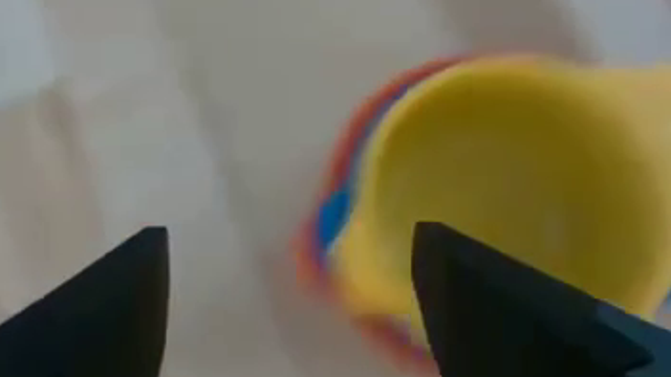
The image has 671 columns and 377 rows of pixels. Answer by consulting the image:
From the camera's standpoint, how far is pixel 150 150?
21.9 centimetres

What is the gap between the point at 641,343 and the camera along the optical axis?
0.071m

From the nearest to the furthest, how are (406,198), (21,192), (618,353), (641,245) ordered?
(618,353) < (641,245) < (406,198) < (21,192)

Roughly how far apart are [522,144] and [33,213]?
164 millimetres

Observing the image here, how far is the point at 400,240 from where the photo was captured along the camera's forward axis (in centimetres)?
17.6

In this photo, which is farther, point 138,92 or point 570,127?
point 138,92

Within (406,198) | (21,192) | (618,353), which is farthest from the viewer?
(21,192)

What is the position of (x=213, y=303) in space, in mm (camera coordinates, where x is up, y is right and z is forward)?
(-39, -42, 210)

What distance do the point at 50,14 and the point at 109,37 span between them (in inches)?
1.08

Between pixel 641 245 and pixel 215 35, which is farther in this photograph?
pixel 215 35

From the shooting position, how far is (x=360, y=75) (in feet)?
0.749

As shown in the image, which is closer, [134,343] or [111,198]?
[134,343]

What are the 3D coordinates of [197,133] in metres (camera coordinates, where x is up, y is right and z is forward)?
(0.020, -0.050, 0.221)

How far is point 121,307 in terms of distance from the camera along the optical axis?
0.239ft

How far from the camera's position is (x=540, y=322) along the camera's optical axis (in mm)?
75

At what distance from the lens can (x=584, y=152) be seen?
0.169 meters

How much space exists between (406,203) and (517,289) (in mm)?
96

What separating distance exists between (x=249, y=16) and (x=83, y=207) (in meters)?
0.095

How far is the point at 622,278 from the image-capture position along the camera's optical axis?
0.525ft

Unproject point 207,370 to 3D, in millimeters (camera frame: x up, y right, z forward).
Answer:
(-60, -43, 206)

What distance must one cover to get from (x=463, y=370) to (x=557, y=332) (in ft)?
0.078

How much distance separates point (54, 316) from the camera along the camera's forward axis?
68 mm

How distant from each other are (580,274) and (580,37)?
0.342ft
